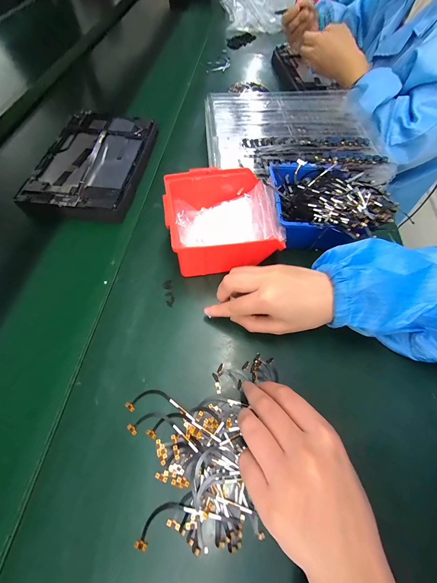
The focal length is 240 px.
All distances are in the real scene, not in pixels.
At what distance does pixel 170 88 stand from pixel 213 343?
4.437ft

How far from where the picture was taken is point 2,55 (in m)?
0.922

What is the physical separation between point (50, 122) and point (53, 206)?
119.2 centimetres

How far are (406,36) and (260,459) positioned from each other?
732mm

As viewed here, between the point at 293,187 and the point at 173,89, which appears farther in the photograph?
the point at 173,89

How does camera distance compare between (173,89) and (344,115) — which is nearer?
(344,115)

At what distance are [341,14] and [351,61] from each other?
23.0 centimetres

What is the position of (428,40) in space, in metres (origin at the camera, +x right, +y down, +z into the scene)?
(0.347, -0.415, 0.394)

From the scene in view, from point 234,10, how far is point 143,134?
0.611 meters

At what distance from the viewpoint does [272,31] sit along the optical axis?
2.170ft

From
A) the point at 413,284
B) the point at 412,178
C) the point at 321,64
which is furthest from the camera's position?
the point at 412,178

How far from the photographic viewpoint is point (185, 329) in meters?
0.296

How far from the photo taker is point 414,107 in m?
0.421

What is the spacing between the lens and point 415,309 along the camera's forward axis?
0.739 ft

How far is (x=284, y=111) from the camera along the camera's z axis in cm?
42.3

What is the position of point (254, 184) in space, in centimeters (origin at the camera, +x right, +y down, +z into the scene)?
(5.1, -15.0, 33.5)

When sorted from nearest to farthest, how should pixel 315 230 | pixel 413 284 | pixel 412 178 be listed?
pixel 413 284 → pixel 315 230 → pixel 412 178

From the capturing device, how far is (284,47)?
22.85 inches

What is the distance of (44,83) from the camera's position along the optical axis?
3.372 ft

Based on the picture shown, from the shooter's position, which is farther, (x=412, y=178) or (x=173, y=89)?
(x=173, y=89)

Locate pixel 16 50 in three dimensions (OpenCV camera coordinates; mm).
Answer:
(-785, -936, 926)

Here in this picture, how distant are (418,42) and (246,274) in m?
0.572

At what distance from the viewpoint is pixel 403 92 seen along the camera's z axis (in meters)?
0.442
